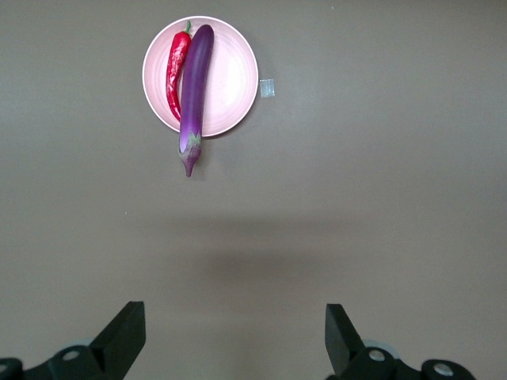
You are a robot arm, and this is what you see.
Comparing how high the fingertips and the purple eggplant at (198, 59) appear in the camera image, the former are lower.
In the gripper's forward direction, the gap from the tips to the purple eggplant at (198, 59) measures 14.0 inches.
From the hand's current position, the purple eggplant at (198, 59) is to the left.
